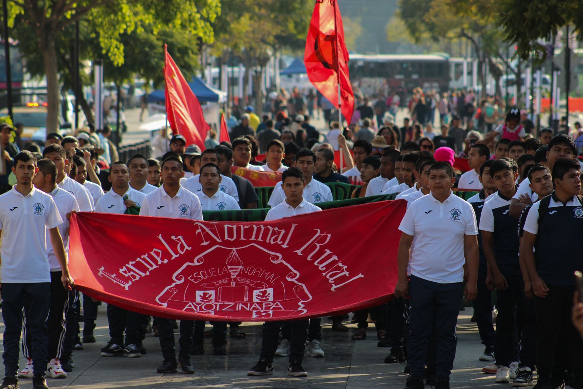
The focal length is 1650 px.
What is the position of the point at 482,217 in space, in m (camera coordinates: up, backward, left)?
(-0.20, -14.35, -1.66)

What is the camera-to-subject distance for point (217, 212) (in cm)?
1659

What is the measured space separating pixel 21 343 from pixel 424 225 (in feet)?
17.2

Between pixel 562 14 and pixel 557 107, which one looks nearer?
pixel 562 14

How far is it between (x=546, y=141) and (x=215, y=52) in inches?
1847

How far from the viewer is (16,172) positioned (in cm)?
1369

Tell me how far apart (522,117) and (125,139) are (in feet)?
117

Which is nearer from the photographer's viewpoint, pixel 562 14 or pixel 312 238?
pixel 312 238

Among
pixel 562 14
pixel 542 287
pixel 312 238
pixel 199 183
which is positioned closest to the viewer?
pixel 542 287

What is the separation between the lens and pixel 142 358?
52.3 ft

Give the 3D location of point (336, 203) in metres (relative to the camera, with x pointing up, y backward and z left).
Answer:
(-0.09, -16.91, -0.46)

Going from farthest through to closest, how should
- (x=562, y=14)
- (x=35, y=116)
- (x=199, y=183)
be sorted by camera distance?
(x=35, y=116) > (x=562, y=14) > (x=199, y=183)

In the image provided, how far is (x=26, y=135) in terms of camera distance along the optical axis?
51772mm

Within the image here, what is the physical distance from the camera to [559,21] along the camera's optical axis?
24.5 meters

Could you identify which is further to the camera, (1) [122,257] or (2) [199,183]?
(2) [199,183]

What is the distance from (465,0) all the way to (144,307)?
930 inches

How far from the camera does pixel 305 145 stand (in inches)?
1291

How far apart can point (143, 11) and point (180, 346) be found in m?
23.7

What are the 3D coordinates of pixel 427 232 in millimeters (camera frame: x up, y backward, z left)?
(-312, -13436, -1108)

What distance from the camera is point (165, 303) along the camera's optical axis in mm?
14641

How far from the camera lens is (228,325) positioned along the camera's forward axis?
19168 mm

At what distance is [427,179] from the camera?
14255mm

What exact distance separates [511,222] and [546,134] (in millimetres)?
13157
